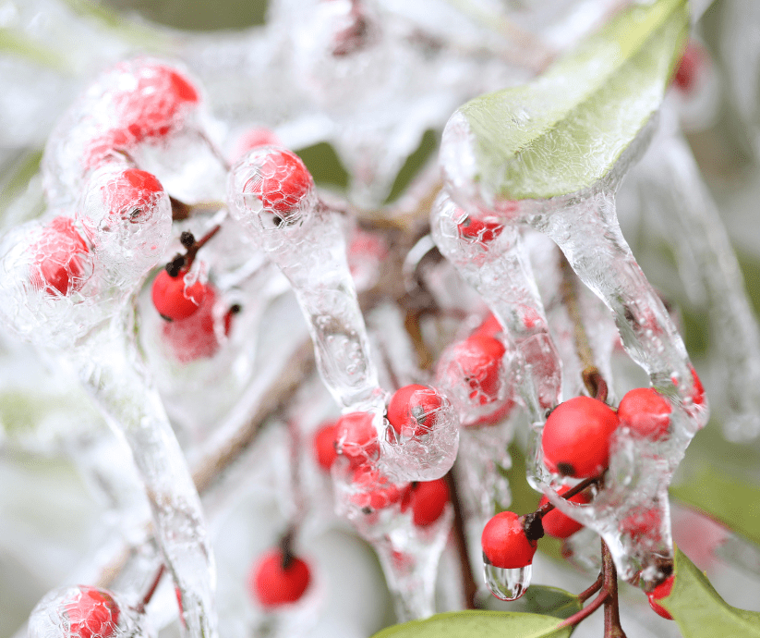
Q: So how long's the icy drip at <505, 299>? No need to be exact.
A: 1 inch
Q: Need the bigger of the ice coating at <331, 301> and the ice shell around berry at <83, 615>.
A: the ice coating
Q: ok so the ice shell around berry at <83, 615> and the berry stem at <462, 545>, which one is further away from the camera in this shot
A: the berry stem
